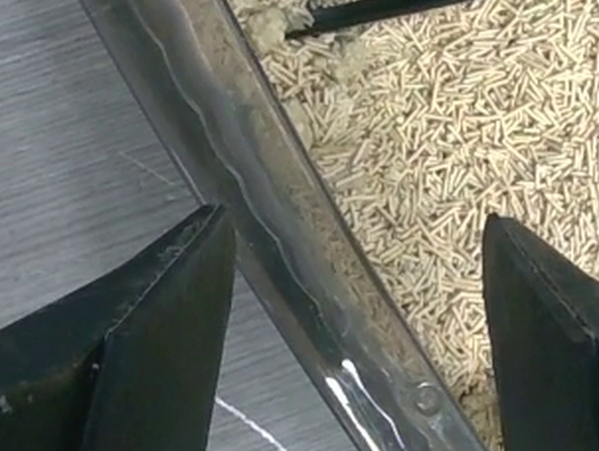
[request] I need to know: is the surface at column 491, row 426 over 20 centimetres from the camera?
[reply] yes
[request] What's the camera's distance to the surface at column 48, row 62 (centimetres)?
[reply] approx. 25.1 centimetres
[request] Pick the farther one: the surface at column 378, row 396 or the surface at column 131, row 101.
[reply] the surface at column 131, row 101
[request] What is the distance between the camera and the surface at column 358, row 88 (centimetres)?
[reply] approx. 24.3 centimetres
